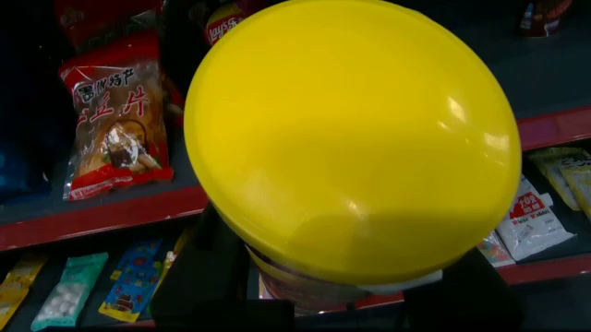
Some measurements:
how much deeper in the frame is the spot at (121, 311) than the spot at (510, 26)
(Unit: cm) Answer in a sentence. The range offset of the spot at (121, 311) beyond the spot at (510, 26) is 20.5cm.
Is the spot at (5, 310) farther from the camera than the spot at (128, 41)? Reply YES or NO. YES.
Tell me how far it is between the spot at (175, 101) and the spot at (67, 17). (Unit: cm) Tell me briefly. Straight-line distance, the spot at (175, 101) to the spot at (67, 17): 22.3cm.
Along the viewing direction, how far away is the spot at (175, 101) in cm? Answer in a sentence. Looking through the camera, the spot at (175, 101) is about 53.0cm away.
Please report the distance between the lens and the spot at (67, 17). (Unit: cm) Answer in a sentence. In this image, the depth of the spot at (67, 17) is roughly 50.2cm.
